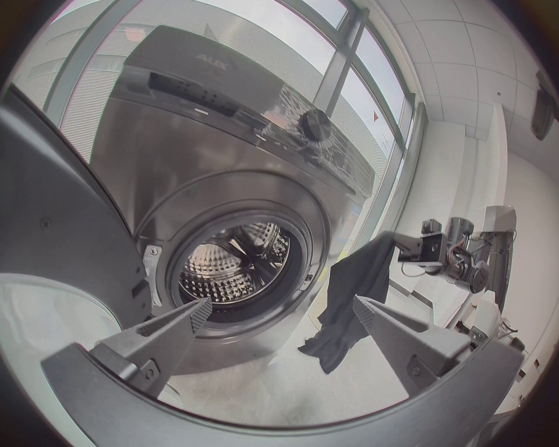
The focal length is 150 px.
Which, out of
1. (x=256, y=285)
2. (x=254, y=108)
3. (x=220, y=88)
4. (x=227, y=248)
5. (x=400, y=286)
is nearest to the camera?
(x=220, y=88)

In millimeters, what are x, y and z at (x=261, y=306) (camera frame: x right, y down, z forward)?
(-50, 238, 400)

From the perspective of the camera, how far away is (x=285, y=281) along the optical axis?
41.8cm

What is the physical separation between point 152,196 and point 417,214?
262.0cm

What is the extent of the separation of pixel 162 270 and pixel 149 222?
0.284 ft

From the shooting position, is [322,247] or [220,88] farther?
[322,247]

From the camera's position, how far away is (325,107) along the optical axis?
2.613 ft

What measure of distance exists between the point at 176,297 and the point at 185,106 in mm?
303

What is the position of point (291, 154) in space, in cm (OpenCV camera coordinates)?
(1.9, -11.1, 23.1)

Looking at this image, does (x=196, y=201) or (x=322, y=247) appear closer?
(x=196, y=201)

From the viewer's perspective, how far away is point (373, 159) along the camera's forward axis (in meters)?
1.508

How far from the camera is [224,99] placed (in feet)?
0.482

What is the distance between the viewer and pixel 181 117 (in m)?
0.137

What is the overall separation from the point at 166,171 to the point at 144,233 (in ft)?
0.306

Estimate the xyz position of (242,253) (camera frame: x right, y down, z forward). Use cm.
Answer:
(-15.9, 12.8, 63.4)

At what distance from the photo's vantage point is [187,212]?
0.194 meters

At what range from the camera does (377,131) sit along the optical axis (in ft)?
4.482

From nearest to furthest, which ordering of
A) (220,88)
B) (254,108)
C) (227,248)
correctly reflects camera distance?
1. (220,88)
2. (254,108)
3. (227,248)

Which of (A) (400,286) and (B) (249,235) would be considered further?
(A) (400,286)

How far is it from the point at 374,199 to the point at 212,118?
2.168 m

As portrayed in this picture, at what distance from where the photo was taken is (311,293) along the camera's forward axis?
0.466 metres

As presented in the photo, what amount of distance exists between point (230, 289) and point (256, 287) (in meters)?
0.086

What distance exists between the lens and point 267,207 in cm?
26.3
